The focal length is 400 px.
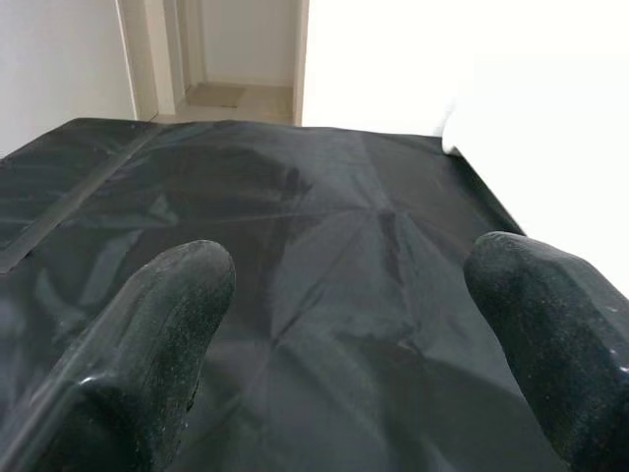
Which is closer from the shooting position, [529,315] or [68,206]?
[529,315]

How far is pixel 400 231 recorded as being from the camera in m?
0.320

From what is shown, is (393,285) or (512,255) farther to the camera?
(393,285)

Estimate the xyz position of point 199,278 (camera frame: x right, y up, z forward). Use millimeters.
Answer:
(-25, -9, 81)

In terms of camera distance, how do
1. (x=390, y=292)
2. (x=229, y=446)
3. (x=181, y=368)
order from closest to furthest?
(x=181, y=368)
(x=229, y=446)
(x=390, y=292)

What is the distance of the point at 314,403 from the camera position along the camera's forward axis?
0.187 metres

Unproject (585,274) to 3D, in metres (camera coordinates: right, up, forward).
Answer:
(0.046, -0.007, 0.069)

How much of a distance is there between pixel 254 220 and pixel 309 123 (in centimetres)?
35.1

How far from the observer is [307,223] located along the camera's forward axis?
1.044 ft

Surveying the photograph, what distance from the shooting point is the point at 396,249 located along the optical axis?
300 millimetres

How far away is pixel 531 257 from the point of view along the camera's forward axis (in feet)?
0.258

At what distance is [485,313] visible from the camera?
9.5 cm

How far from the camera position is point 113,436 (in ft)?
0.189

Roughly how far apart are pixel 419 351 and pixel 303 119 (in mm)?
481

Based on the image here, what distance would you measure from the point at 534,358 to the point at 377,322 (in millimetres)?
164

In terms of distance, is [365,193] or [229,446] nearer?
[229,446]

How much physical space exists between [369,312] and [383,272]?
4.2 cm

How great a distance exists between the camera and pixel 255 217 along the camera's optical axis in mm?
318

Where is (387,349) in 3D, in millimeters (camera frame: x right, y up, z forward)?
(36, -62, 216)

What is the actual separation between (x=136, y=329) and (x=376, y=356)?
6.58 inches

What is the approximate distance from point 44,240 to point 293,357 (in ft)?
0.671

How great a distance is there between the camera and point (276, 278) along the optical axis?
259 mm

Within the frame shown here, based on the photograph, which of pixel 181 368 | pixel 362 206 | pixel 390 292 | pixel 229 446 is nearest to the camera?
pixel 181 368
